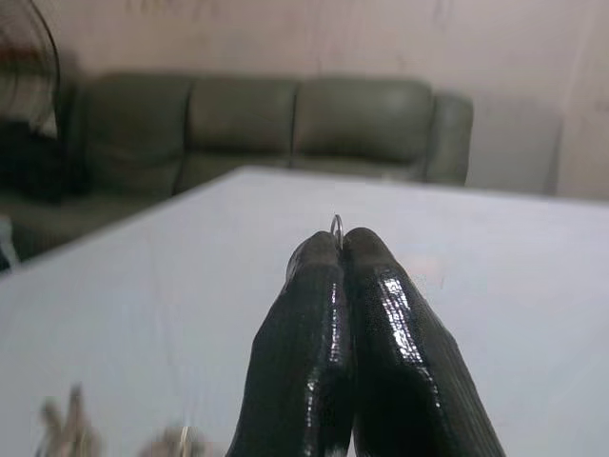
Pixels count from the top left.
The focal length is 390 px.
**Question:** For my depth test, please say which of the spot at <18, 317> and the spot at <420, 188> is the farther object. Use a full sentence.
**Answer:** Between the spot at <420, 188> and the spot at <18, 317>, the one that lies farther from the camera is the spot at <420, 188>.

**Question:** Depth to the spot at <363, 252>, please. Report lengths in m. Use a full sentence.
**Answer:** Looking through the camera, the spot at <363, 252> is about 0.080 meters away.

**Question:** Depth of the spot at <127, 359> from the viewer (m)? Use a full sentence.
**Answer:** The spot at <127, 359> has a depth from the camera of 0.266 meters.

**Question:** How much distance separates the camera from the spot at <156, 318> (m)? Use a full sentence.
**Answer:** In this image, the depth of the spot at <156, 318> is roughly 0.311 meters.

